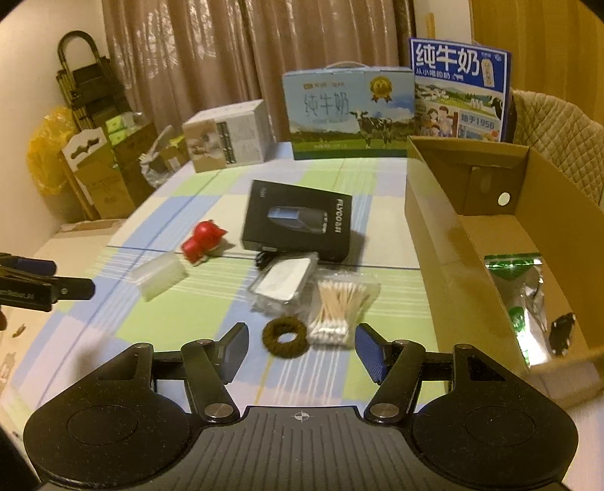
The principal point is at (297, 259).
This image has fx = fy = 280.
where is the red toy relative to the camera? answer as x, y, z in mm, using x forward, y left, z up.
[387, 134, 35]
